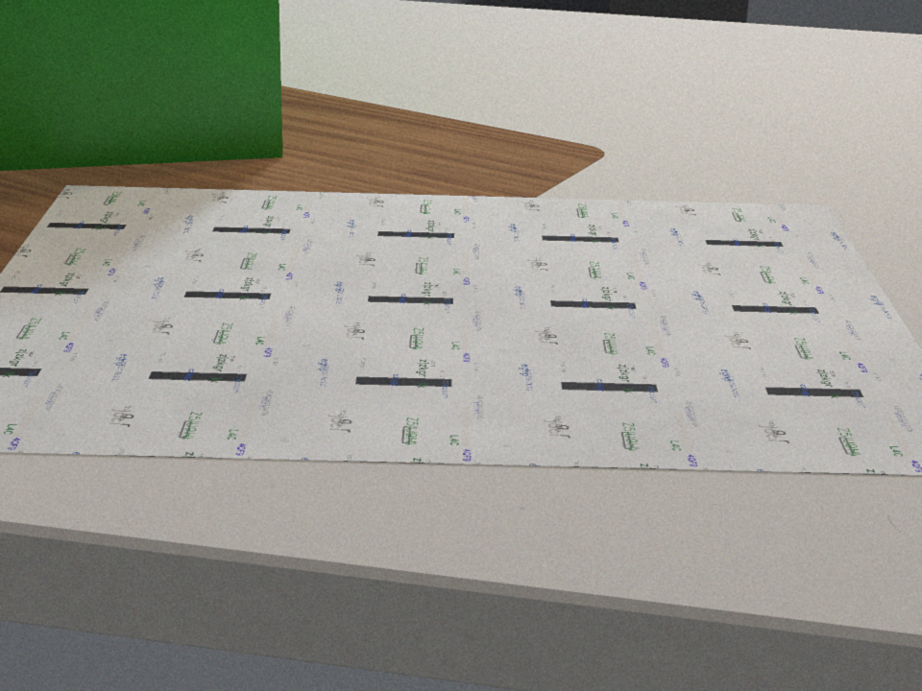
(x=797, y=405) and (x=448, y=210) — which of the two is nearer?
(x=797, y=405)

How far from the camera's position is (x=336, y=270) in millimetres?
505

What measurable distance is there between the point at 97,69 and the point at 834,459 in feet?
1.104

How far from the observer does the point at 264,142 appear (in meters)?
0.611

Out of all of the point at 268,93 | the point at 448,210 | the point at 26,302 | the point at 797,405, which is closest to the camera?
the point at 797,405

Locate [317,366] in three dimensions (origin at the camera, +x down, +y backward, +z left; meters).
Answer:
(0.006, -0.438, 0.042)

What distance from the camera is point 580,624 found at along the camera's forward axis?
33.8 centimetres

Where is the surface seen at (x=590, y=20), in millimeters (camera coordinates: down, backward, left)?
(-189, -861, -75)

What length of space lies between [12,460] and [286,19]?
19.97 inches

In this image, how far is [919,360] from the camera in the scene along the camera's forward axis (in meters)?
0.453

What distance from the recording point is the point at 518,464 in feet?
1.272

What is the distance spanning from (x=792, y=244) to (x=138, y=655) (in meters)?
1.320

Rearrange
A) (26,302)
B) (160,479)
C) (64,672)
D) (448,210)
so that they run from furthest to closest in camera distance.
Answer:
(64,672), (448,210), (26,302), (160,479)

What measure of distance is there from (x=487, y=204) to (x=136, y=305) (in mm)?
154

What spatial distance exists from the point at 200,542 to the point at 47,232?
0.711 ft

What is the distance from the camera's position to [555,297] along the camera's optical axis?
19.27 inches

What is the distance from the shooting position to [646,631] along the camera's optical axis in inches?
13.21

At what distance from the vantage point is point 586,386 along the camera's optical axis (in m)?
0.430

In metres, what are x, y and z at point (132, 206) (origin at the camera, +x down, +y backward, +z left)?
(-0.052, -0.556, 0.124)

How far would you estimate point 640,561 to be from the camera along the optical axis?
34.9 cm

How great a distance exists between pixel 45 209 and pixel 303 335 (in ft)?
0.493

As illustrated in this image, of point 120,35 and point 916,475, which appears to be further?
point 120,35

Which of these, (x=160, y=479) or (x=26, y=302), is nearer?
(x=160, y=479)
